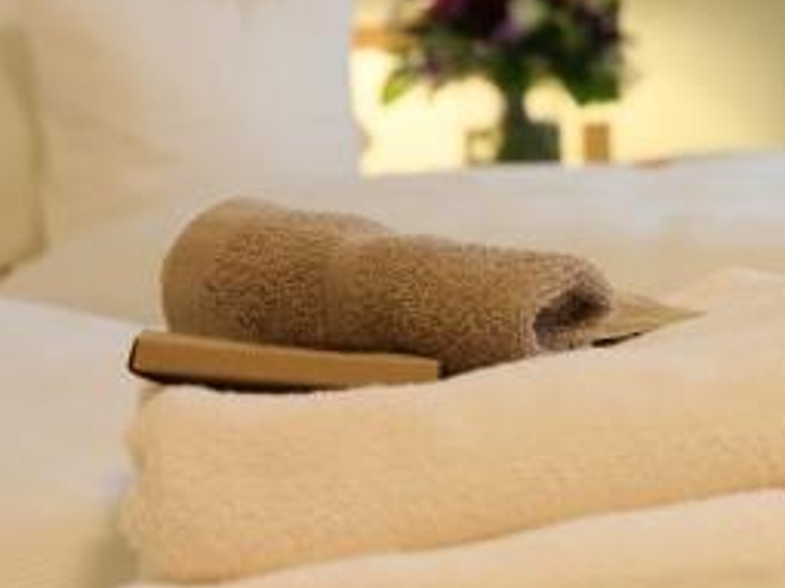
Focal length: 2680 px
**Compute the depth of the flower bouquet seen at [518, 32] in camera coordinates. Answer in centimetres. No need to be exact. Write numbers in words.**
three hundred fifty-six centimetres

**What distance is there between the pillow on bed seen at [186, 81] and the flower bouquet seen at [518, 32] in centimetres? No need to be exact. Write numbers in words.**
one hundred one centimetres

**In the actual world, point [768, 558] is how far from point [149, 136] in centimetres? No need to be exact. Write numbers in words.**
one hundred thirty-nine centimetres

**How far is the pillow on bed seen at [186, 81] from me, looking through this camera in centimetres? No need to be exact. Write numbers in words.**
two hundred fifty-nine centimetres

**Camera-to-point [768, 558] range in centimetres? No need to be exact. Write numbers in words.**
one hundred thirty-one centimetres

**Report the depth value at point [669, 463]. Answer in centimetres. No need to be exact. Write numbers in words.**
one hundred thirty-four centimetres

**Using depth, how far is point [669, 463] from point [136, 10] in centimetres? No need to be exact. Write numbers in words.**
one hundred thirty-seven centimetres

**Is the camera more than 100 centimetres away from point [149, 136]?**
yes

